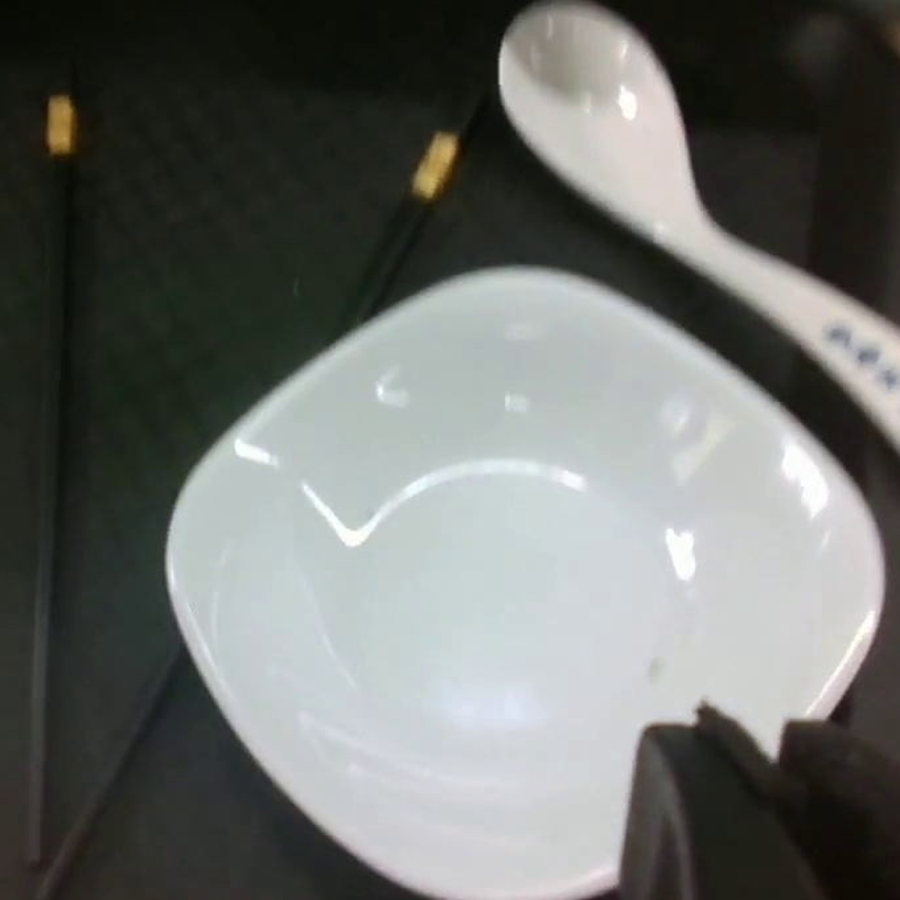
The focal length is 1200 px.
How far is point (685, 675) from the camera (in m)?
0.24
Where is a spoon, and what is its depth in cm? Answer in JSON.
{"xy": [586, 87], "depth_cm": 31.0}
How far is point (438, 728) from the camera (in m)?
0.24
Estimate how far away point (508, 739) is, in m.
0.24
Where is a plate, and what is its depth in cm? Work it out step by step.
Position in the image: (521, 539)
Opposite edges: (271, 776), (756, 386)
Span in the image = √((756 - 271)² + (776 - 386)²) = 622 px
Physical span ≈ 12.5 cm
Depth = focal length · physical span / span in the image = 1200 · 12.5 / 622 = 24.1 cm
